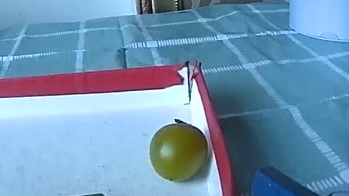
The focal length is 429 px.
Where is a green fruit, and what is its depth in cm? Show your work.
Location: (178, 152)
Endpoints: (151, 163), (207, 141)
Apparent size = √((207 - 151)² + (163 - 141)²) = 60 px
True size ≈ 3.6 cm
Distance from the camera = focal length × true size / apparent size = 429 × 3.6 / 60 = 25.7 cm
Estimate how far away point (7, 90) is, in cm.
36.3
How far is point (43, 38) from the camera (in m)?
0.613
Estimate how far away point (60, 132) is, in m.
0.330
